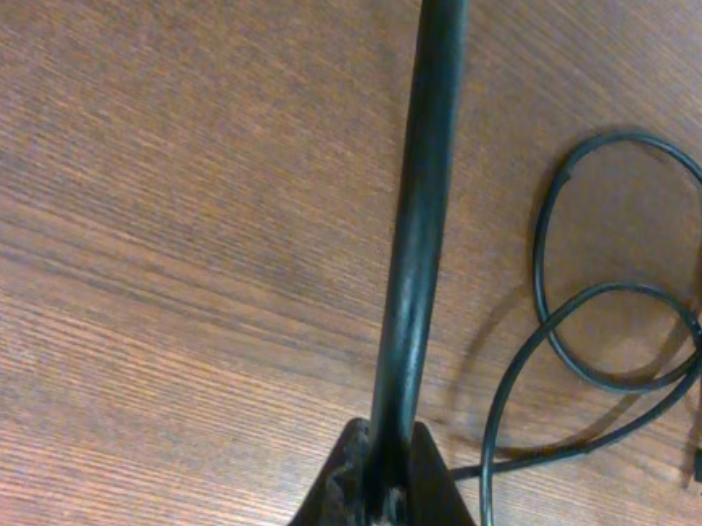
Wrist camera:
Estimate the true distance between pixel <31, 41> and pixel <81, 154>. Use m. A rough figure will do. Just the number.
0.04
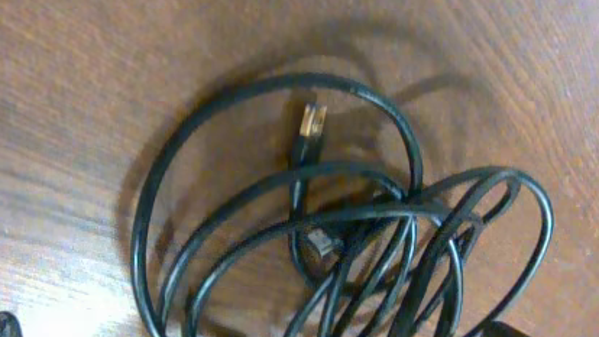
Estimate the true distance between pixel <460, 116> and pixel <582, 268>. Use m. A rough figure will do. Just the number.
0.29
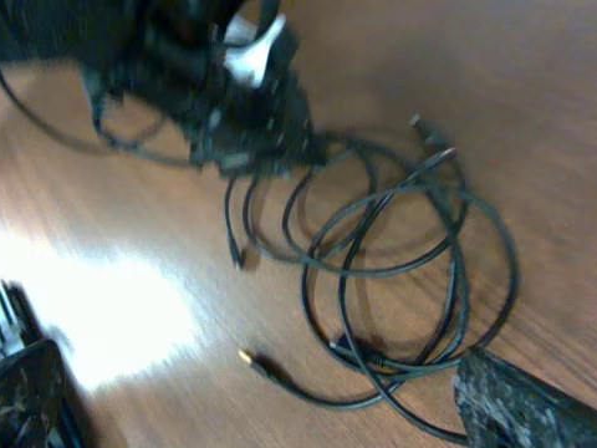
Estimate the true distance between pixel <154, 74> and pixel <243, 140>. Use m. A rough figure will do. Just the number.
0.08
